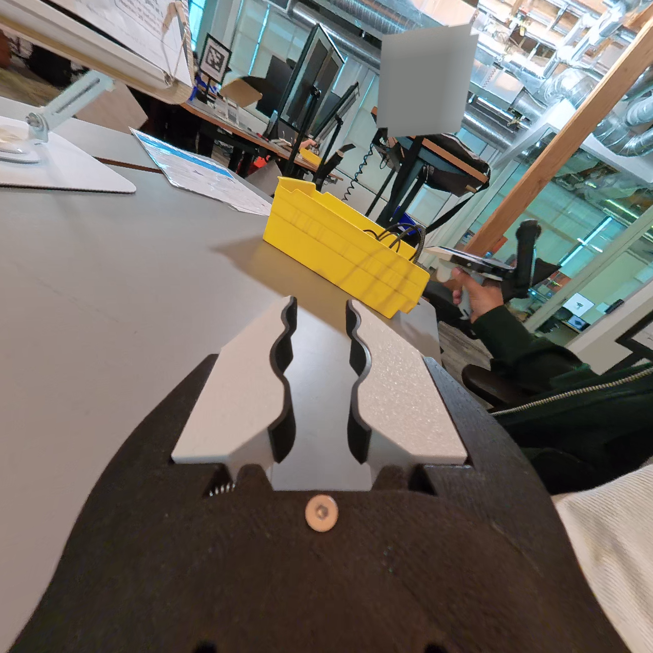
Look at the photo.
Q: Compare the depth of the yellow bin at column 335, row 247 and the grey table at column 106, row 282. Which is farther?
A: yellow bin
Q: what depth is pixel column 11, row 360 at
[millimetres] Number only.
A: 145
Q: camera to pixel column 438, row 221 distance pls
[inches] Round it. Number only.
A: 68
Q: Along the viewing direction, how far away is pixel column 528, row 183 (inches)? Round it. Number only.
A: 92
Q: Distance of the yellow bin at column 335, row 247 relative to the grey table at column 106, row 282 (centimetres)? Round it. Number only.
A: 31
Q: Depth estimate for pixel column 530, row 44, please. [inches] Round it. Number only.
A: 131
